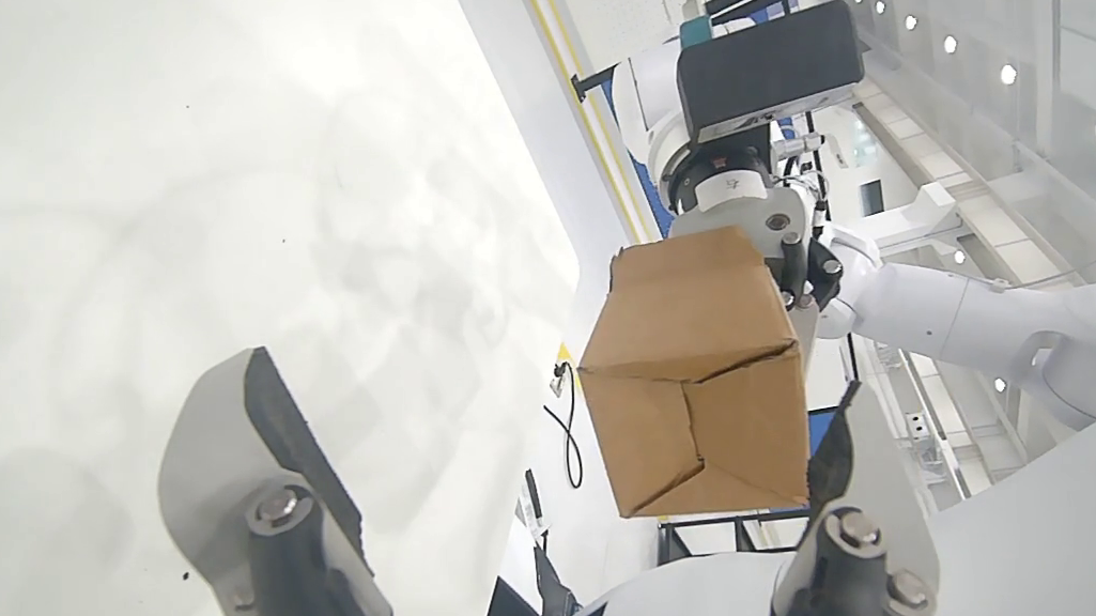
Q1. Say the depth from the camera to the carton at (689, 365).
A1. 19.4 cm.

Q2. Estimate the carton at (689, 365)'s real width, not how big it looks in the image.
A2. 8.3 cm.

